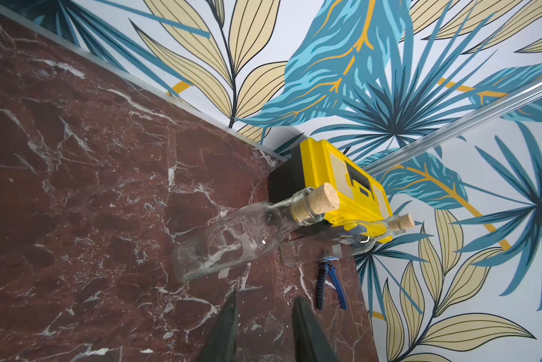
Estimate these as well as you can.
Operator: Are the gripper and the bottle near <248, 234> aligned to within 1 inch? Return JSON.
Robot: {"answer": false}
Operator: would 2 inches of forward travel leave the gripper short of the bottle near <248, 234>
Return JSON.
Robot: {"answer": true}
